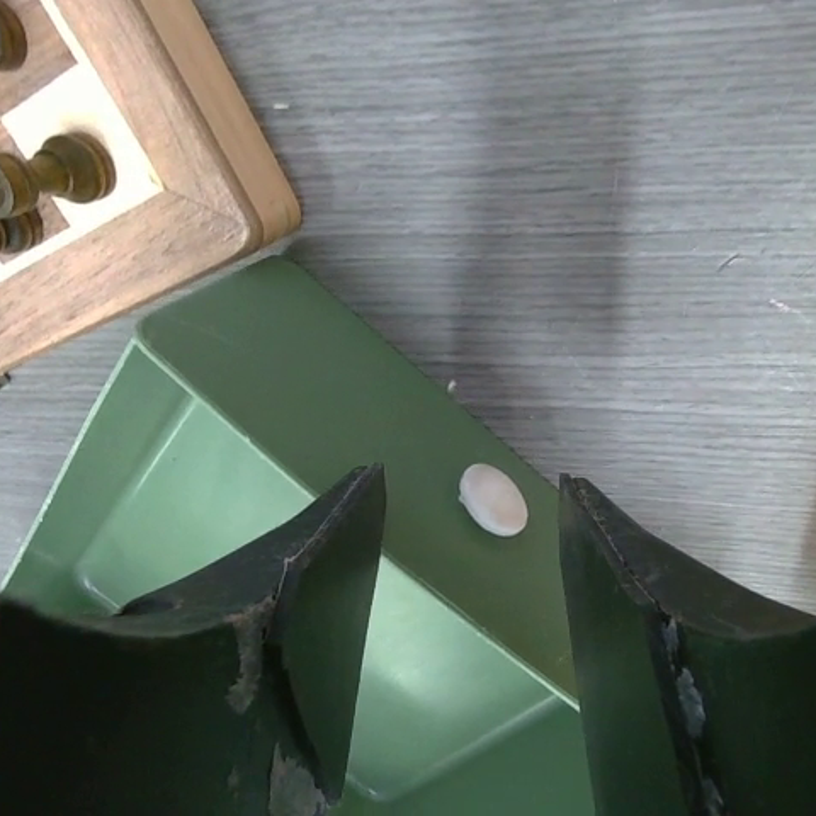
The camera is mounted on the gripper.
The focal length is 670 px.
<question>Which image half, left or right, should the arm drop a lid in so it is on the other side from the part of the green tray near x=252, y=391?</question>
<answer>right</answer>
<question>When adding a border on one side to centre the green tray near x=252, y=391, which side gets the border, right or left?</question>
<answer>left</answer>
